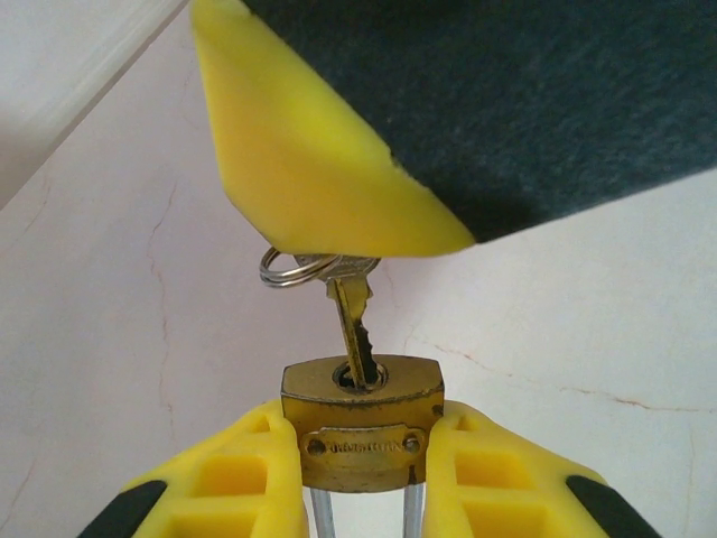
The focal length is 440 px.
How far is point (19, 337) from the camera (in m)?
0.360
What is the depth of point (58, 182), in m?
0.456
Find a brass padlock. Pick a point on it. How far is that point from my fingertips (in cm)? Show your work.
Where the fingertips would meet: at (366, 432), depth ≈ 9.4 cm
Brass padlock: at (362, 439), depth ≈ 7.8 cm
Forward = object depth - fingertip depth = 7.8 - 9.4 = -1.6 cm
Right of the fingertips ≈ -0.1 cm
Down from the fingertips ≈ -0.4 cm
Distance = √(forward² + right² + down²) = √((-1.6)² + (-0.1)² + (-0.4)²) = 1.7 cm
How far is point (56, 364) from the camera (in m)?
0.331
